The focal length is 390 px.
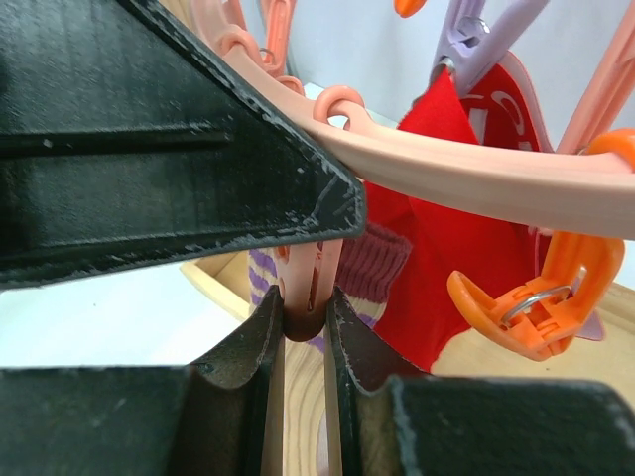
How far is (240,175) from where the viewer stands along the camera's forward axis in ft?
0.266

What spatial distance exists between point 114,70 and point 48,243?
0.035 meters

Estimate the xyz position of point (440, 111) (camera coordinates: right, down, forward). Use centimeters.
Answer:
(4.6, -4.8, 14.4)

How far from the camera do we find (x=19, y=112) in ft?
0.222

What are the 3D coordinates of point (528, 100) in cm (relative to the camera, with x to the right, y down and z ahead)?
(8.1, -5.4, 14.8)

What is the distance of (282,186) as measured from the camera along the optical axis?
0.278ft

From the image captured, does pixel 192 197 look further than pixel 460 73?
No

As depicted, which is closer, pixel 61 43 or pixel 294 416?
pixel 61 43

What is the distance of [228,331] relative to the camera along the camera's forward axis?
1.554 ft

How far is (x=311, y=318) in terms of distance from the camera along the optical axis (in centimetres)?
12.1

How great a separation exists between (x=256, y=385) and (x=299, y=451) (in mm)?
364

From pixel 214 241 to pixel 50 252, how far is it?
30mm

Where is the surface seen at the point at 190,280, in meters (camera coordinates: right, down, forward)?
(-0.156, 0.048, 0.478)

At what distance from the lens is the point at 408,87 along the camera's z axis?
589 mm

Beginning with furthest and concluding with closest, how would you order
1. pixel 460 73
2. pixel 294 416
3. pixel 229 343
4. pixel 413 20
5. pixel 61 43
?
pixel 413 20
pixel 294 416
pixel 460 73
pixel 229 343
pixel 61 43

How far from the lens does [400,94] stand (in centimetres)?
61.0

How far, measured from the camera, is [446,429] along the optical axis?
0.108ft

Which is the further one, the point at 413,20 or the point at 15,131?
the point at 413,20

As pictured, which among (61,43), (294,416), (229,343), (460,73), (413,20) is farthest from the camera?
(413,20)

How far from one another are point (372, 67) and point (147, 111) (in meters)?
0.612

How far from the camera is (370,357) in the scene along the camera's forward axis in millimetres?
82

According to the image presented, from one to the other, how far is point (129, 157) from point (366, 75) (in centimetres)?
63.1
